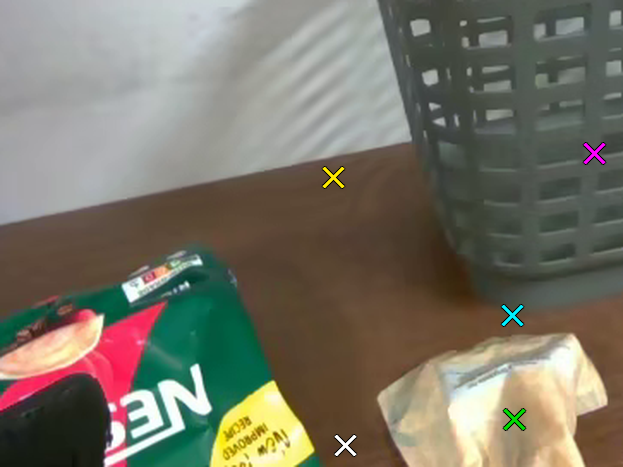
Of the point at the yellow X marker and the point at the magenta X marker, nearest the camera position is the point at the magenta X marker.
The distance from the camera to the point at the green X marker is 0.232m.
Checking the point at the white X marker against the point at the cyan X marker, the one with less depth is the point at the white X marker.
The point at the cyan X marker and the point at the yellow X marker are 0.281m apart.
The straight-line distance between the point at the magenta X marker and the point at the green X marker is 0.139m.
